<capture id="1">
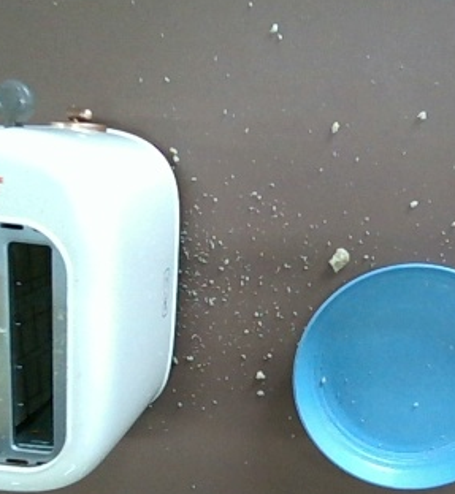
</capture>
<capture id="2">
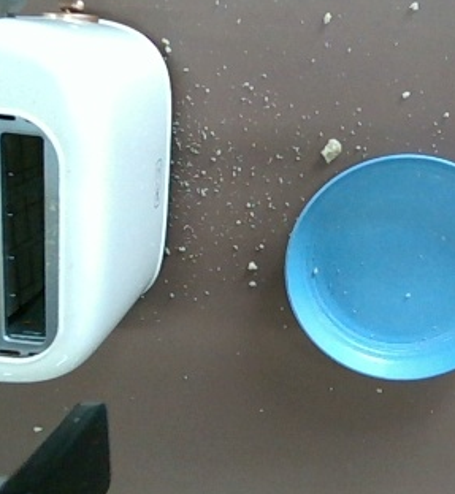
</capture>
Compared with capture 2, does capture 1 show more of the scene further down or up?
Up

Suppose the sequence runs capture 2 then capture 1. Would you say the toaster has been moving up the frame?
No

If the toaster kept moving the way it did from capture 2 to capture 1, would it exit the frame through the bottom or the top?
The bottom

